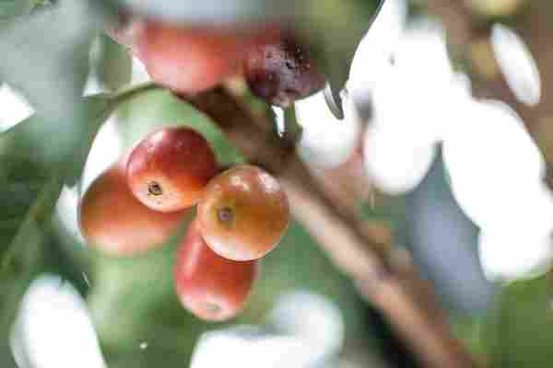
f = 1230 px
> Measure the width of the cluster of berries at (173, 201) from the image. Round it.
3 cm.
